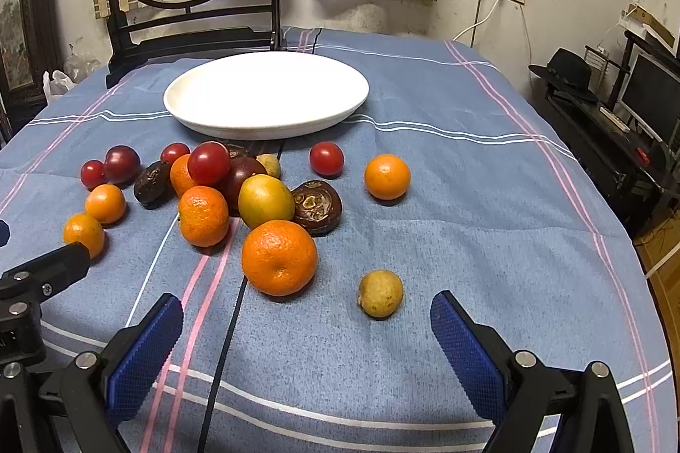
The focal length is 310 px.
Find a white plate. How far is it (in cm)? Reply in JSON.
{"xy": [266, 94], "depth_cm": 39.4}
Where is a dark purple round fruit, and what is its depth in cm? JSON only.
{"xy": [121, 162], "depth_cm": 25.5}
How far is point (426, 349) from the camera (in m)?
0.159
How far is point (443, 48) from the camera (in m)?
0.610
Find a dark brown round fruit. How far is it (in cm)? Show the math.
Location: (319, 207)
Opposite edges: (316, 180), (317, 235)
Apparent span = sqrt((317 - 316)**2 + (235 - 180)**2) = 55 px
True span ~ 4.2 cm
Distance from the camera = focal length * true span / apparent span = 310 * 4.2 / 55 = 23.7 cm
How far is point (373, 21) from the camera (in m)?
1.035
